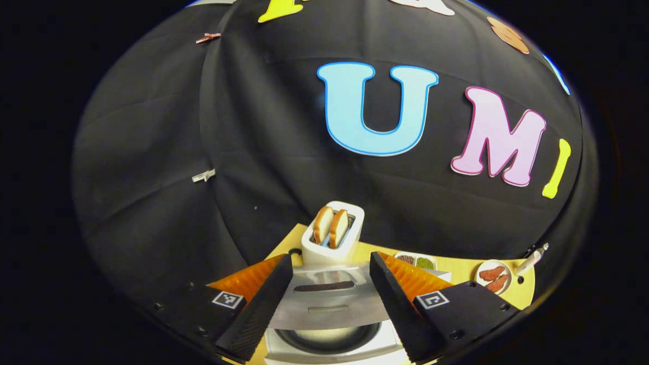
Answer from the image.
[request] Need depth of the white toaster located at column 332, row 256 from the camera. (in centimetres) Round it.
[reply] 36 centimeters
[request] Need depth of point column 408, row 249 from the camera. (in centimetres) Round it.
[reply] 58 centimeters
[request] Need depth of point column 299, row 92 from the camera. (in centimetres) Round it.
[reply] 46 centimeters
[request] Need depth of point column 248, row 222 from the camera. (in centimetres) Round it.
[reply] 76 centimeters
